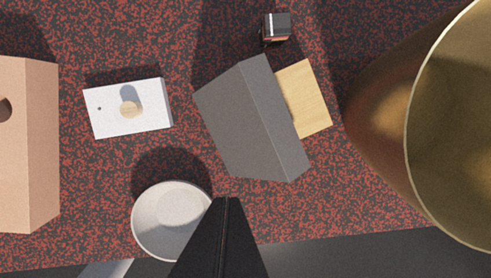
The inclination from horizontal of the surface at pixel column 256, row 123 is 59°.
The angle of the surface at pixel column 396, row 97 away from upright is 4°.
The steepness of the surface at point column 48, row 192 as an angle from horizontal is 90°.
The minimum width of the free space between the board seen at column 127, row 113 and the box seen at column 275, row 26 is 11.2 cm.
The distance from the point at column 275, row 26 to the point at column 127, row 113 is 16.6 cm.
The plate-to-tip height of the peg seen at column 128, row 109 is 1.6 cm.
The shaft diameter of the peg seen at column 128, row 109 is 1.8 cm.
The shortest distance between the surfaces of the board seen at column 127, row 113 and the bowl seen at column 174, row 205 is 5.7 cm.
